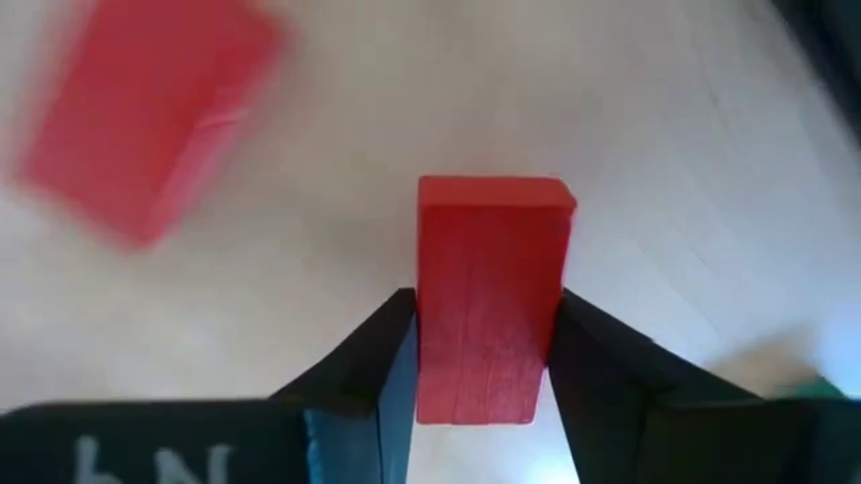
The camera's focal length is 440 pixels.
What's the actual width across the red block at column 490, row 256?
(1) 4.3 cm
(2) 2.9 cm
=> (2)
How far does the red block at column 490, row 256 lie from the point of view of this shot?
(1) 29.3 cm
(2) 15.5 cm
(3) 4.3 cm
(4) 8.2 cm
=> (4)
